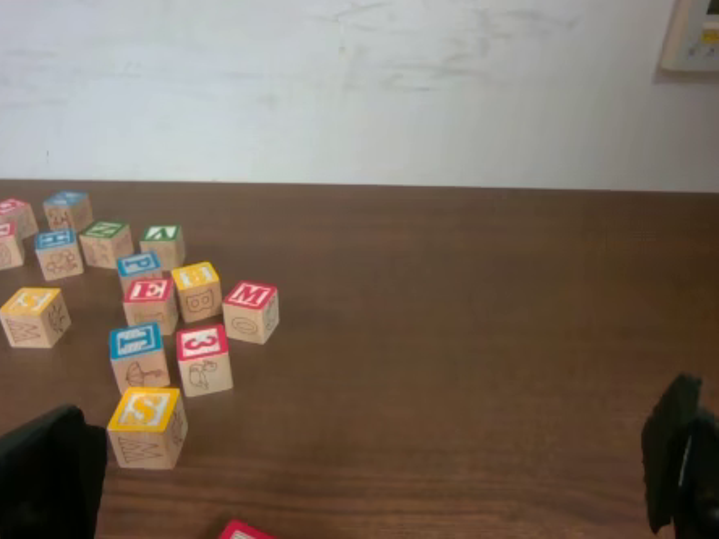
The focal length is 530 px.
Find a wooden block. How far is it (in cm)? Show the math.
Location: (148, 426)
Edges: (147, 387), (147, 468)
Size in pixels = 468 - 387 = 81 px
True size ≈ 4.3 cm
Distance from the camera = focal length × true size / size in pixels = 530 × 4.3 / 81 = 28.1 cm
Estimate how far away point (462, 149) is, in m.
0.617
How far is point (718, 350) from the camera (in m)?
0.380
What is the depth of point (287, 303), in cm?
42.2
